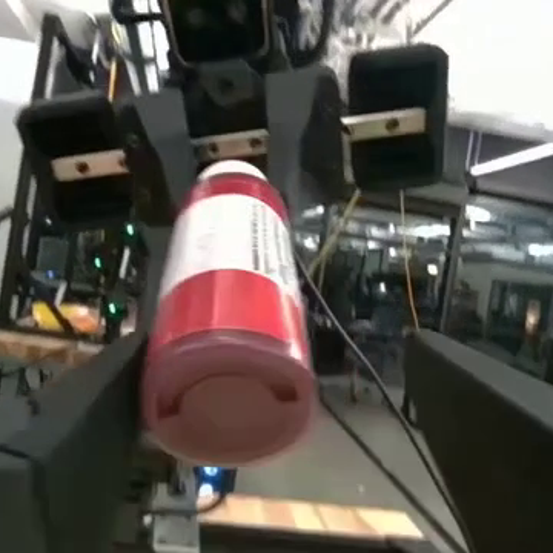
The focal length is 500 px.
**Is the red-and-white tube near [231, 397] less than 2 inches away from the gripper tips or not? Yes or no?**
yes

